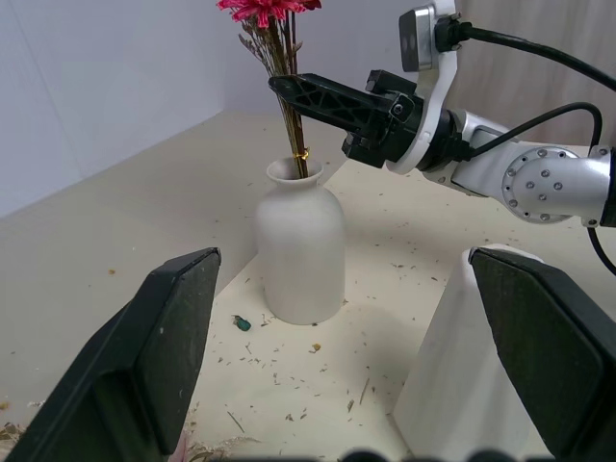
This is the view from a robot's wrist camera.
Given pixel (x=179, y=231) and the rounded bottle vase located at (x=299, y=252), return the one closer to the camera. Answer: I'd say the rounded bottle vase located at (x=299, y=252).
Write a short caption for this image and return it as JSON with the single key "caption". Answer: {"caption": "A robot arm reaching for flower stems in a white vase"}
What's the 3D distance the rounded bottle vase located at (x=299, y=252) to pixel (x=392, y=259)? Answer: Around 15.6 centimeters, point to point.
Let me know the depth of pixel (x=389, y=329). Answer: I'd estimate 33.7 centimeters.
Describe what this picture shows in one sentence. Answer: A robot arm with a black gripper is at the stems of a bunch of red flowers standing in a white vase on a pale, debris-strewn surface, with another white object to the right.
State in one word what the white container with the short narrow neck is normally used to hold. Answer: Flowers
